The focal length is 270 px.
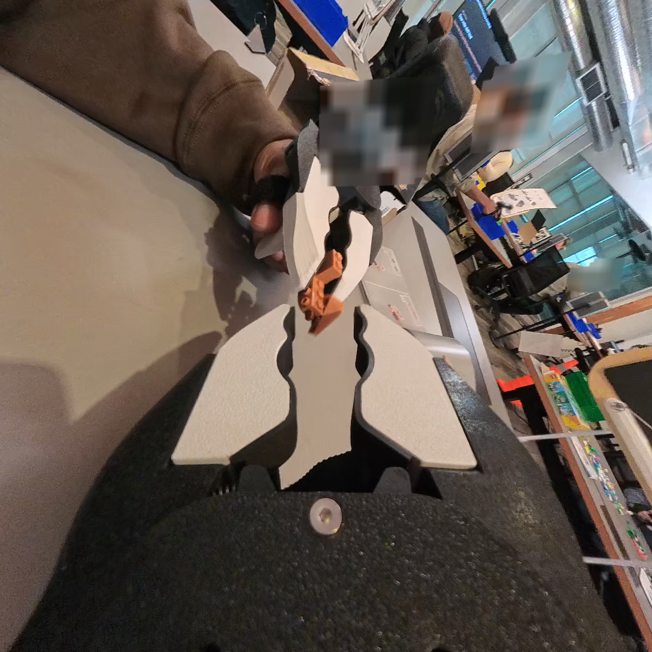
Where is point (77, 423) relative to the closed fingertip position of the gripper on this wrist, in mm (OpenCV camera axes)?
(-125, 58, -6)

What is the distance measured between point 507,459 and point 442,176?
2.302m

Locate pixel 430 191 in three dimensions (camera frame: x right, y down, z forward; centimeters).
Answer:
(79.8, -102.9, 209.1)

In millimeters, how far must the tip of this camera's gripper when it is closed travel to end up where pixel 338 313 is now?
14

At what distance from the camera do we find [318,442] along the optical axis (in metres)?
0.227

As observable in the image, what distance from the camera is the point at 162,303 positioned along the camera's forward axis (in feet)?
0.629

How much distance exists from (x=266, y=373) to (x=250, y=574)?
5.0 centimetres

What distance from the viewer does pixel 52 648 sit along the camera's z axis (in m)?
0.038

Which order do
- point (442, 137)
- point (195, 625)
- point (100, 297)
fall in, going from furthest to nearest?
point (442, 137) > point (100, 297) > point (195, 625)

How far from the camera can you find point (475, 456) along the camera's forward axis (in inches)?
2.54

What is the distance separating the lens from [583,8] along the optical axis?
3901 mm

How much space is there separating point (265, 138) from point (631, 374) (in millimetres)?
540

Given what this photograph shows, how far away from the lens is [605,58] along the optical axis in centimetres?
406.5

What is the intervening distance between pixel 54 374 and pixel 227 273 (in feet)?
0.430

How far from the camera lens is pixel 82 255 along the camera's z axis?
0.562 ft

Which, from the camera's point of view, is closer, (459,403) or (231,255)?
(459,403)

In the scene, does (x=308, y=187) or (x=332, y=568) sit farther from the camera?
(x=308, y=187)

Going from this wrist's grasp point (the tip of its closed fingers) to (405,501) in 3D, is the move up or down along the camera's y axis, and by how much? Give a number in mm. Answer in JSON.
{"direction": "down", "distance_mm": 42}

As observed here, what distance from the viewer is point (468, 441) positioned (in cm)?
6.8

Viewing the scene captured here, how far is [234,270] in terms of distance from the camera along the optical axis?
0.804ft

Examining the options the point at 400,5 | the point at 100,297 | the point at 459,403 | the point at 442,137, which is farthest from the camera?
the point at 400,5

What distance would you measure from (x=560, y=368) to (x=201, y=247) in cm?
361.4

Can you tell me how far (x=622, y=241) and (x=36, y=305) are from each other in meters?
7.526

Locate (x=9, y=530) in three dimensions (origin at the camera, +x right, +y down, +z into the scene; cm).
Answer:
(-13.0, 8.4, 11.3)

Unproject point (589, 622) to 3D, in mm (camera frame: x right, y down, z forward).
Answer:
(40, 46, 42)

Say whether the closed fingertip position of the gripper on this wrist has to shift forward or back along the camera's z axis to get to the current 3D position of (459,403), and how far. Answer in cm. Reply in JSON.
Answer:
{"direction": "back", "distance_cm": 6.6}
